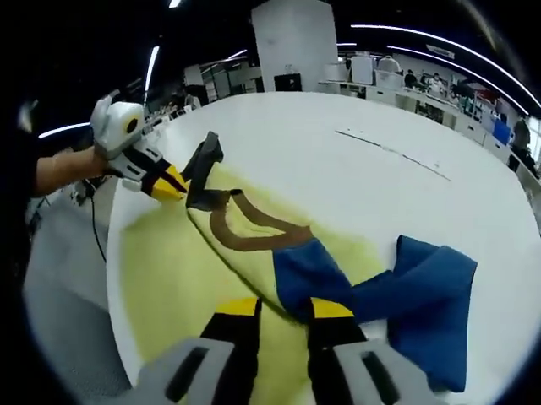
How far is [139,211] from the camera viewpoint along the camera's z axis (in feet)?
0.896

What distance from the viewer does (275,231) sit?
7.53 inches

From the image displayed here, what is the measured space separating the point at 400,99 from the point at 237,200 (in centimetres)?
240.9

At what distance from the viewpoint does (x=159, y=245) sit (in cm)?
20.2

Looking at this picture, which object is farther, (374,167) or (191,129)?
(191,129)

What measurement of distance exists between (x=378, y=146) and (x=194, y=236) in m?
0.386

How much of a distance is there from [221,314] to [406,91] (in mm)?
2705

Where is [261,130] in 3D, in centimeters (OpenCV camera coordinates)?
(-5.2, -23.9, 45.6)

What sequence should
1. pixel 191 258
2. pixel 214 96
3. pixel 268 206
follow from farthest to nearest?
pixel 214 96
pixel 268 206
pixel 191 258

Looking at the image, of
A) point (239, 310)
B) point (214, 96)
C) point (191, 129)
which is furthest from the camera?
point (214, 96)

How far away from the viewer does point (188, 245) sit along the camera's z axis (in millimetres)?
196

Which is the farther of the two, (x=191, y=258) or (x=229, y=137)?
(x=229, y=137)

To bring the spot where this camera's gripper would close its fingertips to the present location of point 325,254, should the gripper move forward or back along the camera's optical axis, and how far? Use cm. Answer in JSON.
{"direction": "forward", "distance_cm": 2.8}

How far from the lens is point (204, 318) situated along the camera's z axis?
0.133 m

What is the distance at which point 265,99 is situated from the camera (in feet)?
2.910

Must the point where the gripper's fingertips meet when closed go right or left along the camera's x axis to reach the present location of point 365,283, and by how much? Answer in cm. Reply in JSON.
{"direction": "right", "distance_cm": 6.1}

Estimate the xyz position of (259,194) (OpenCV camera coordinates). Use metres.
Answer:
(-0.028, -0.029, 0.242)

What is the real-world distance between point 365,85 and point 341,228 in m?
2.279

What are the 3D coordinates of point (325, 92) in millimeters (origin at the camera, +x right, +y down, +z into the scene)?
(682, -1885, 2181)

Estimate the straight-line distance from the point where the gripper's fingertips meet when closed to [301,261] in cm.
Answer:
2.8

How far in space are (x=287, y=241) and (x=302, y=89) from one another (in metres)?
2.737

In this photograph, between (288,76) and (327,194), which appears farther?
(288,76)

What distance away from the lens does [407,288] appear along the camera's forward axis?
10.9 cm

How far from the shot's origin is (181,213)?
24.0 cm

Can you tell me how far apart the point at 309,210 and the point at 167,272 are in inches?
7.42

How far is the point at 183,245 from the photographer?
0.198 metres

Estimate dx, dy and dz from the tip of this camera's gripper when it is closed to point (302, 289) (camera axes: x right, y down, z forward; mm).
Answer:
(6, 3, 4)
